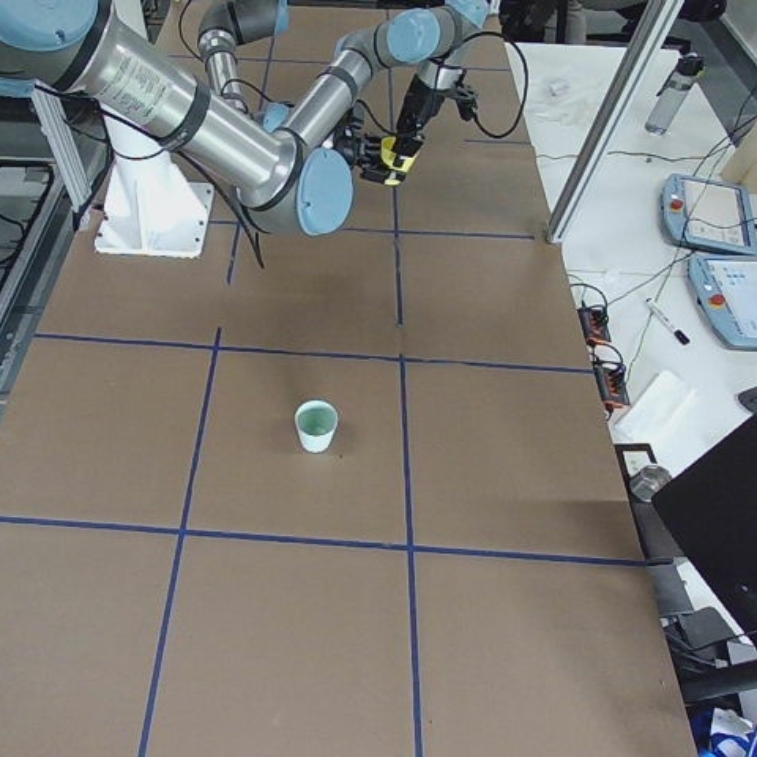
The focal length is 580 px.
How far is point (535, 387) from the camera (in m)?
1.197
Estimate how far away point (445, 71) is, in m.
1.071
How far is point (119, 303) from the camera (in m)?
1.323
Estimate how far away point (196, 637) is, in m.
0.926
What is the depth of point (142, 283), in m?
1.360
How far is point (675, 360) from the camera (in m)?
1.362
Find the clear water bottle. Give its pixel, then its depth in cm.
(677, 87), 179.9 cm
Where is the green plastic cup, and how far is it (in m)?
(316, 420), 1.122 m
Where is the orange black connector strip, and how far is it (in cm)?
(611, 379), 127.9 cm
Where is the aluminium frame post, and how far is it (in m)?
(653, 26), 1.018 m
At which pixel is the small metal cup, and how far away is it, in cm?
(645, 484), 107.8 cm
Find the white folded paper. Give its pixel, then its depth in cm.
(660, 409), 126.6 cm
